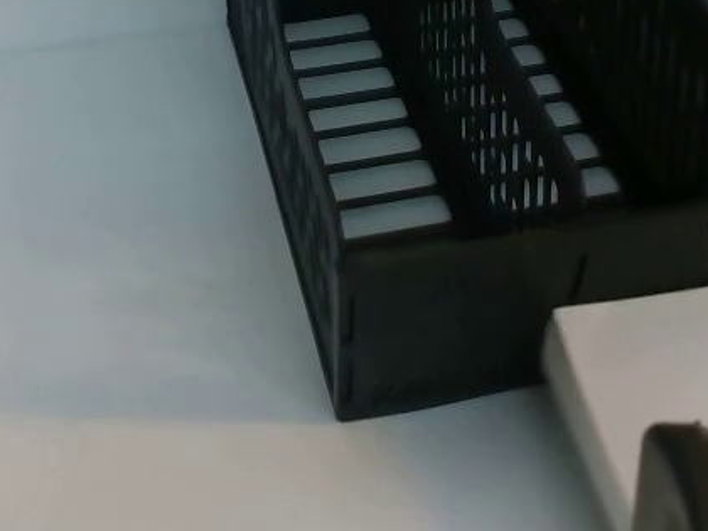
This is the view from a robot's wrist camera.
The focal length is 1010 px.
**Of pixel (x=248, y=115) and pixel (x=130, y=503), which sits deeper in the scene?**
pixel (x=248, y=115)

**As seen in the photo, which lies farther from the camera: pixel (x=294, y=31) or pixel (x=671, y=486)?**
pixel (x=294, y=31)

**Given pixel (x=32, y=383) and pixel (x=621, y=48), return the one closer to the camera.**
pixel (x=32, y=383)

